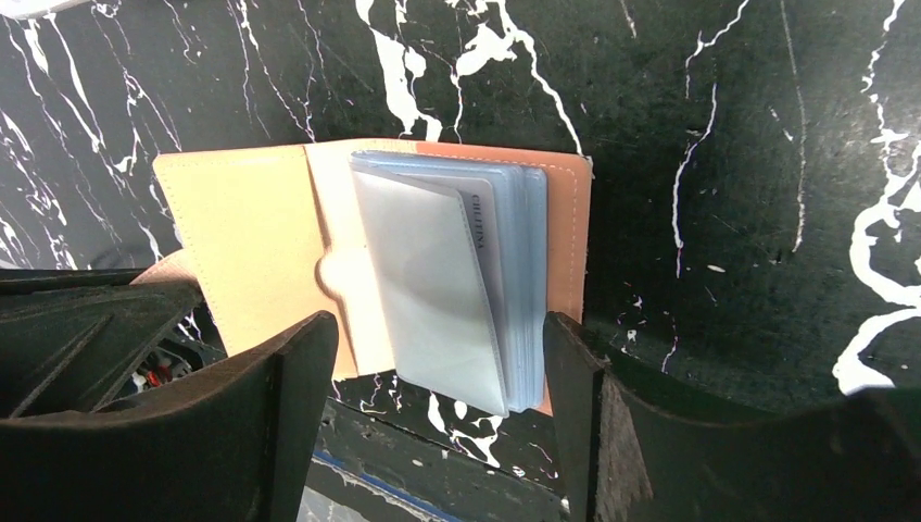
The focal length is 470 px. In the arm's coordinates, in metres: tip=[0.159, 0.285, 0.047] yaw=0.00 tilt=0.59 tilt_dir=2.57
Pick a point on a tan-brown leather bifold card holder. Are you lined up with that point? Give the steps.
Tan-brown leather bifold card holder: at (414, 236)
Going straight down, the gripper lands at: (452, 304)
Error right in the image ≈ -0.014 m
Error up in the image ≈ 0.022 m
Image right, in the arm's axes = (cos(yaw), sin(yaw)) = (cos(0.00), sin(0.00)) = (1.000, 0.000)
Image up, in the arm's axes = (-sin(yaw), cos(yaw)) = (0.000, 1.000)
Move = error right * image right + error up * image up = -0.014 * (1.000, 0.000) + 0.022 * (0.000, 1.000) = (-0.014, 0.022) m
New position = tip + move = (0.159, 0.285) + (-0.014, 0.022) = (0.145, 0.307) m
Distance to move = sqrt((-0.014)^2 + 0.022^2) = 0.026 m
Lined up (within 0.02 m)? 0.026 >= 0.02, so no
